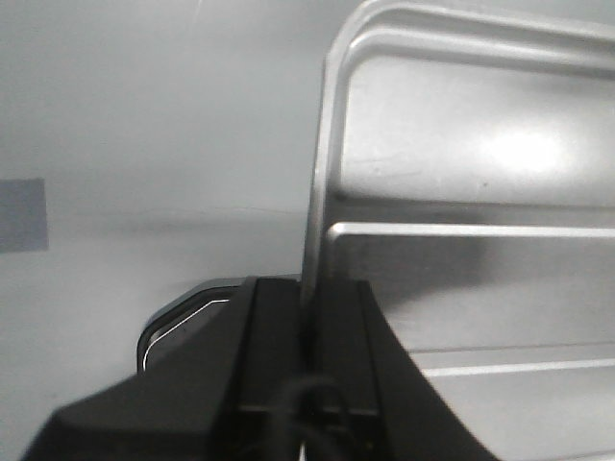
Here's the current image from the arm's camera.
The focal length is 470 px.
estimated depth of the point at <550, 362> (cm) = 16.5
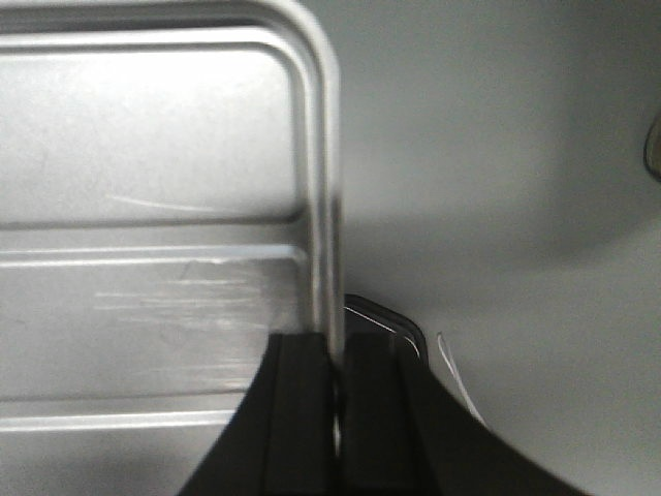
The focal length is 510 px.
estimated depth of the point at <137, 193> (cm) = 12.1
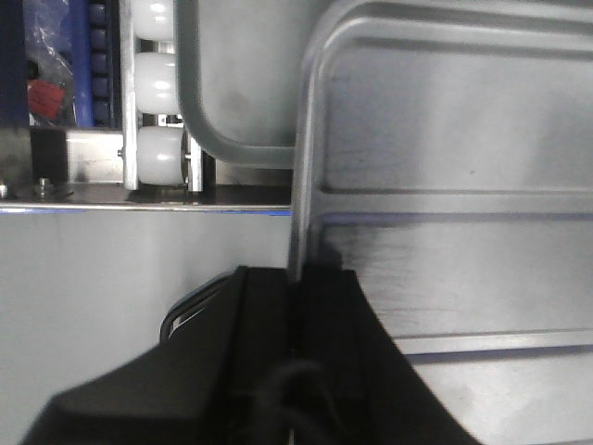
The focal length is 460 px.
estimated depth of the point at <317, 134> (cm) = 11.8
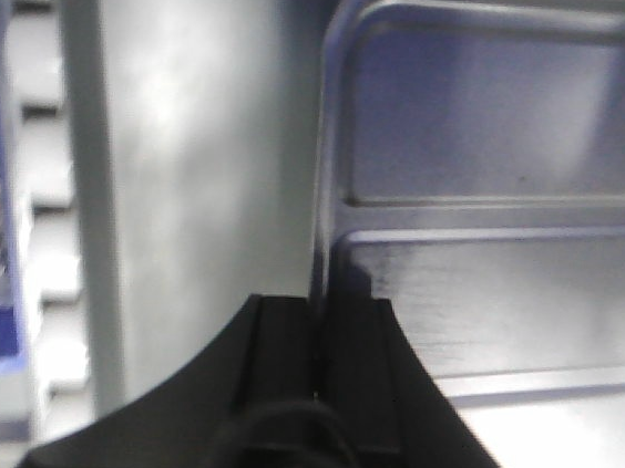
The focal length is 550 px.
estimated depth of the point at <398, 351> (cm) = 9.7
